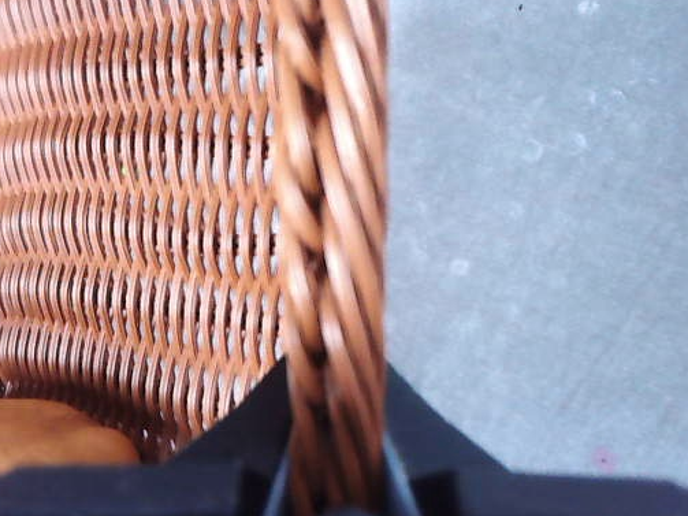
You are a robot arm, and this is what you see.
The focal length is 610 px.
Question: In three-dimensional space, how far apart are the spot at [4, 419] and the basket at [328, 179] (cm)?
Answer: 15.4 cm

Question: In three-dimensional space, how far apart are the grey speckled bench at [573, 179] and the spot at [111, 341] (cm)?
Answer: 27.2 cm

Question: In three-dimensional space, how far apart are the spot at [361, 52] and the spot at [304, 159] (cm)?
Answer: 1.6 cm

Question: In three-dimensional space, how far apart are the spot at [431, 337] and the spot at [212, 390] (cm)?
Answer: 19.8 cm

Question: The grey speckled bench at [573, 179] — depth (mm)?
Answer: 360 mm

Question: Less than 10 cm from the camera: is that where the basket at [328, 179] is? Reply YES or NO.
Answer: YES

